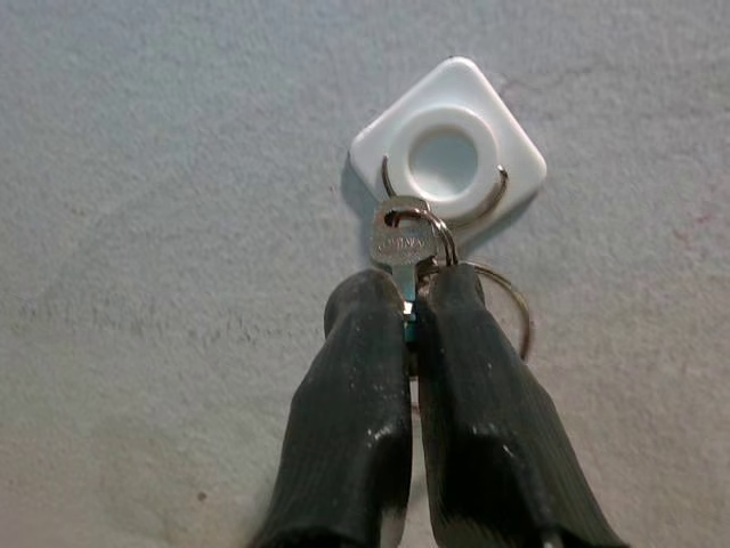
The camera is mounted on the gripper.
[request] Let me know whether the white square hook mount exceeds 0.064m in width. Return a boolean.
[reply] False
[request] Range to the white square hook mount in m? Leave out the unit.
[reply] 0.118
